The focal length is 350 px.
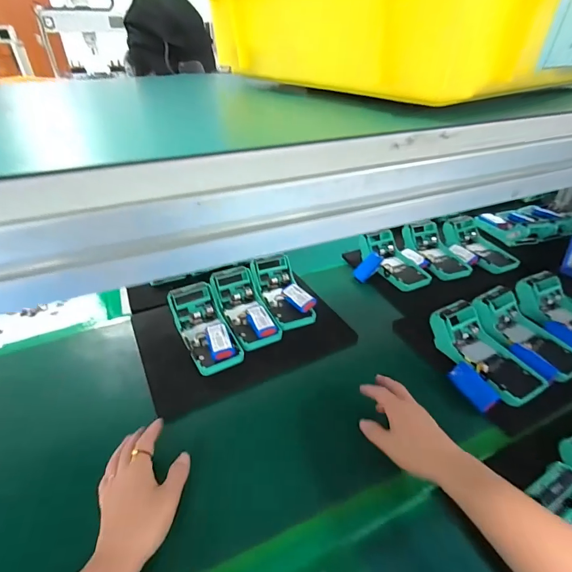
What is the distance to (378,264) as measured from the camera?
0.772 meters

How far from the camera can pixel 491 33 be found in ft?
0.675

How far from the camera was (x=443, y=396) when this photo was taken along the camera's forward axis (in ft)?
1.737

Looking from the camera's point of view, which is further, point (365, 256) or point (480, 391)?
point (365, 256)

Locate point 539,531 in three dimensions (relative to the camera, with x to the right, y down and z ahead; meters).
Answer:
(0.203, 0.197, 0.284)

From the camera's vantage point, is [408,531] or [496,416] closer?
[408,531]

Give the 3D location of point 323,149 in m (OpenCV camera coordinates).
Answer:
(0.020, -0.073, 0.189)

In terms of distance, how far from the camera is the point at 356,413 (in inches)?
21.02

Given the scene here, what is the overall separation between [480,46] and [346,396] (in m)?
0.471

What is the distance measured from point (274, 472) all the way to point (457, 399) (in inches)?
11.24

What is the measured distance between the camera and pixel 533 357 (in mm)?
545

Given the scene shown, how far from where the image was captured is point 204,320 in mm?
648

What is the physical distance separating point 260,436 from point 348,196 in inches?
16.38

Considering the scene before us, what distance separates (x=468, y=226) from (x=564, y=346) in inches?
14.90

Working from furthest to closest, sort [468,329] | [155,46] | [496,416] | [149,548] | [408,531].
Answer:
[155,46] > [468,329] > [496,416] > [408,531] > [149,548]

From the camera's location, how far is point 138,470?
0.382m

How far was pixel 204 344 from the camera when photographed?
0.586 meters

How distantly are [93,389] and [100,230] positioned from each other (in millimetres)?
616

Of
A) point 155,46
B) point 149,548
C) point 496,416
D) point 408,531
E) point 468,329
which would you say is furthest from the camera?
point 155,46

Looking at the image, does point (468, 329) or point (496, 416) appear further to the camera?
point (468, 329)

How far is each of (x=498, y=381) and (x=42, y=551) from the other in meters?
0.758

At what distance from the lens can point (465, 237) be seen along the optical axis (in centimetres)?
86.1

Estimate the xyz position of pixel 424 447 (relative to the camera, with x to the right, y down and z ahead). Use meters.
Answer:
(0.153, 0.178, 0.391)
